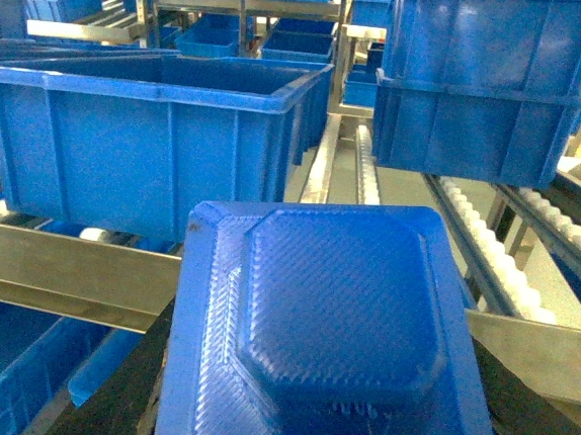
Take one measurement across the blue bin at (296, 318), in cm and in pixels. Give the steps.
True span ~ 4.6 cm
Opposite edges: (173, 318), (465, 318)
Span in the image = 465 - 173 = 292 px
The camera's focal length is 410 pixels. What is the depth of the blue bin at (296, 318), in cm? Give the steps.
Depth = focal length * true span / span in the image = 410 * 4.6 / 292 = 6.5 cm
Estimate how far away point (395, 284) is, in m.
0.065
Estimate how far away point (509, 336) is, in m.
0.359
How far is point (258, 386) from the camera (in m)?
0.059
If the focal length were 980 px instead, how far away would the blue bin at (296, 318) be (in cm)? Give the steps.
Depth = focal length * true span / span in the image = 980 * 4.6 / 292 = 15.4 cm
